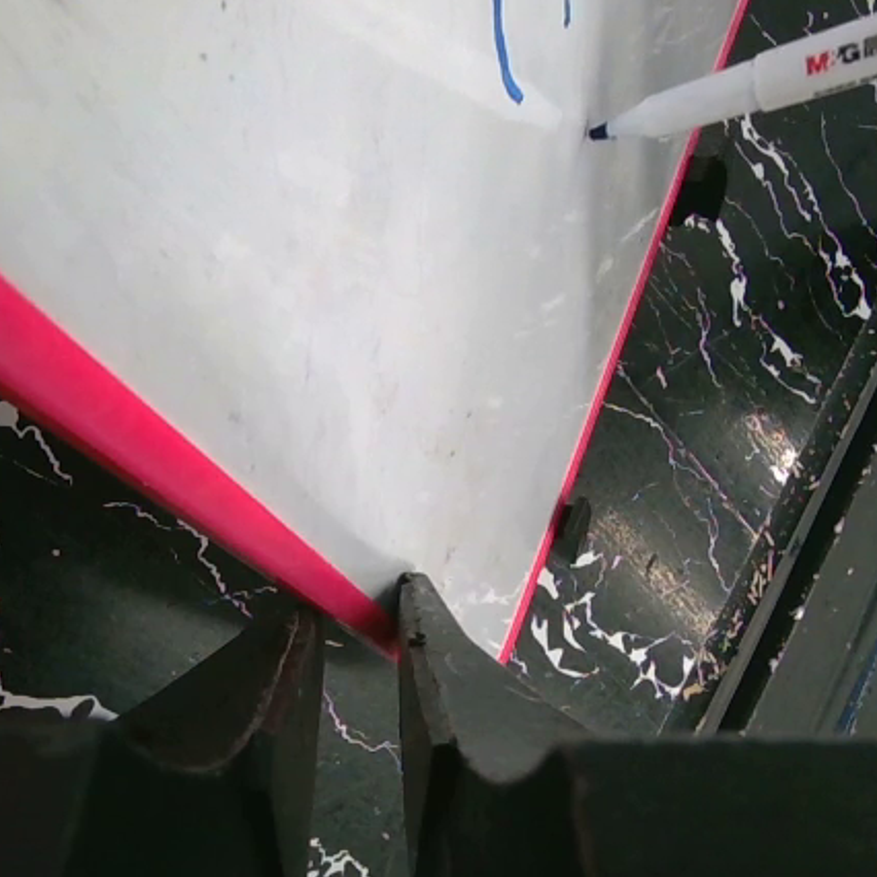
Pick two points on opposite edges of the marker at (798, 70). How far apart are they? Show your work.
Physical span ≈ 1.0 cm
Edge pixels: (790, 45), (809, 99)
Apparent span = sqrt((809 - 790)^2 + (99 - 45)^2) = 57 px
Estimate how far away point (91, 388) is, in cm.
6.5
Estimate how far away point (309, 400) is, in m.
0.10
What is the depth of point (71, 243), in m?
0.06
